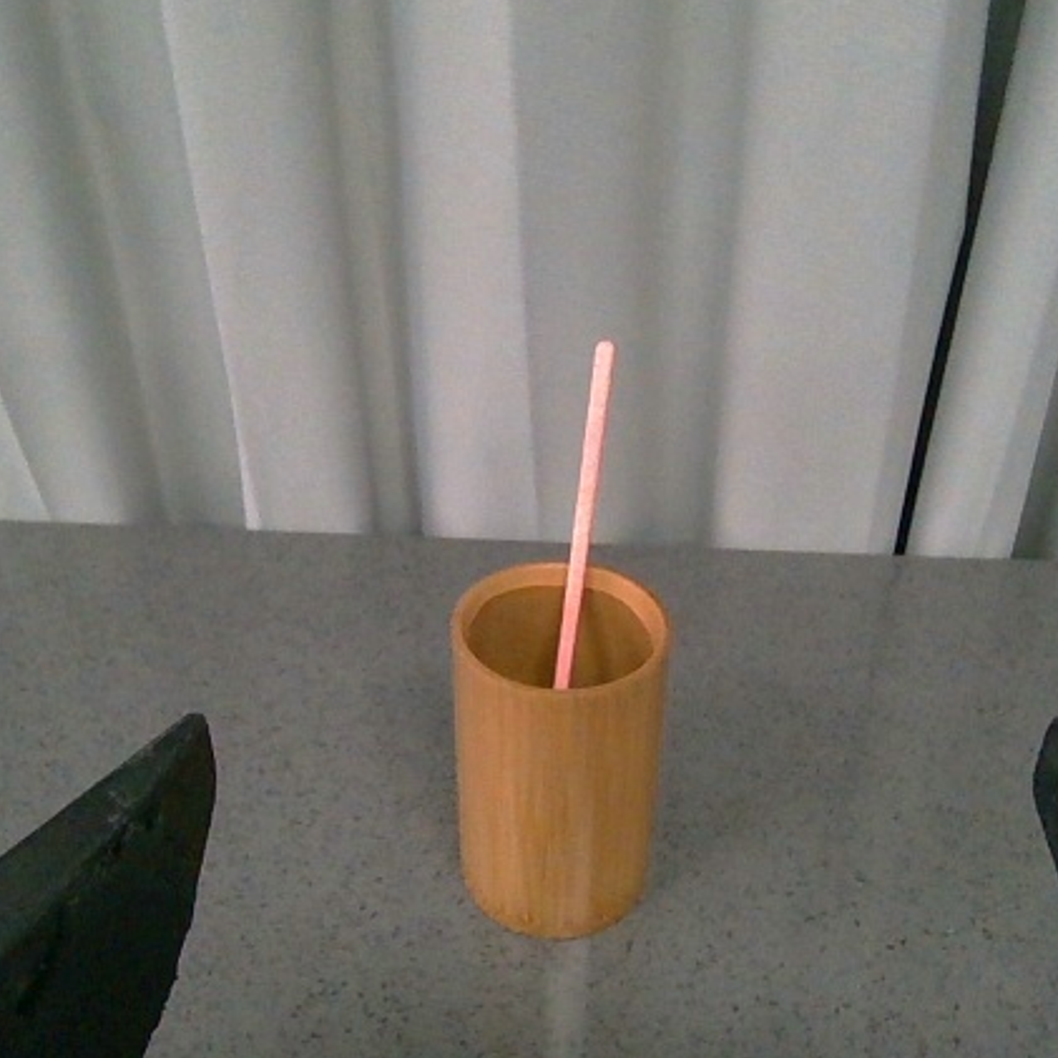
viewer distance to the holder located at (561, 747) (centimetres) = 35
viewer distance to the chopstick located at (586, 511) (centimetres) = 40
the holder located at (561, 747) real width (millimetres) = 75
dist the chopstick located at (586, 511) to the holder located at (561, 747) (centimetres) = 10
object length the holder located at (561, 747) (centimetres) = 15
